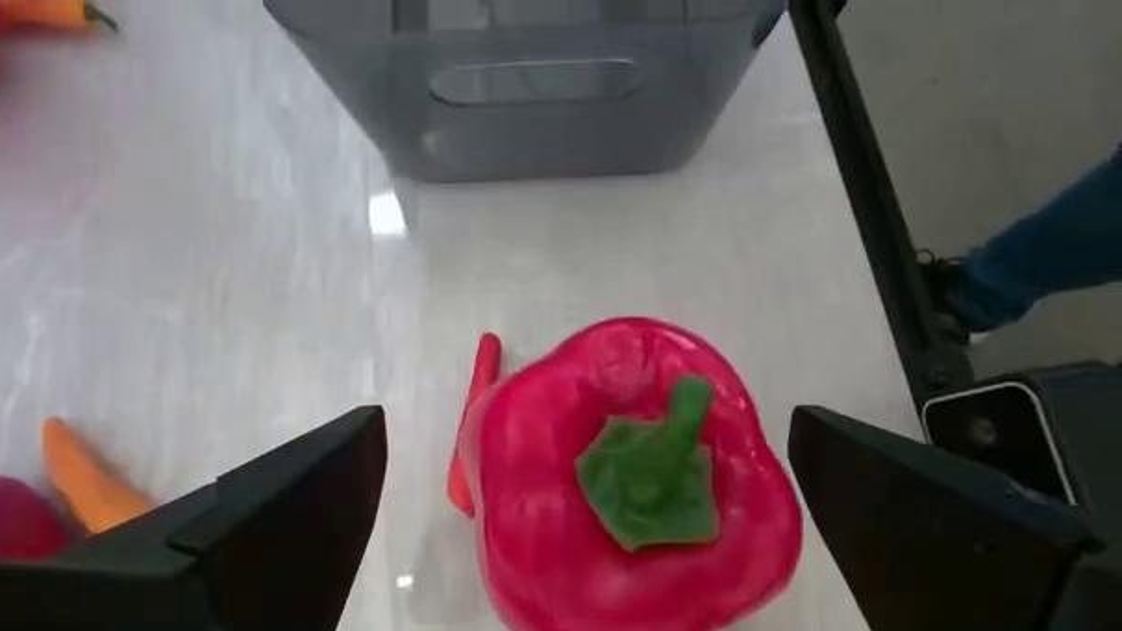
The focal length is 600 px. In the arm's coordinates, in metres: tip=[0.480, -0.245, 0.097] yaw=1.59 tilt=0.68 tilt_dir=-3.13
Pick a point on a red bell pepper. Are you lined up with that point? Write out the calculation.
Red bell pepper: pixel (637, 485)
Where the gripper would land if lowered straight down: (587, 449)
Offset right in the picture ≈ 0.009 m
Offset up in the picture ≈ -0.007 m
Picture right, in the arm's axes = (cos(yaw), sin(yaw)) = (cos(1.59), sin(1.59)) = (-0.019, 1.000)
Picture up, in the arm's axes = (-sin(yaw), cos(yaw)) = (-1.000, -0.019)
Move = offset right · picture right + offset up · picture up = 0.009 · (-0.019, 1.000) + (-0.007) · (-1.000, -0.019) = (0.007, 0.009) m
New position = tip + move = (0.480, -0.245) + (0.007, 0.009) = (0.487, -0.236) m
Distance to move = √(0.007² + 0.009²) = 0.011 m
Lined up (within 0.02 m)? 0.011 < 0.02, so yes
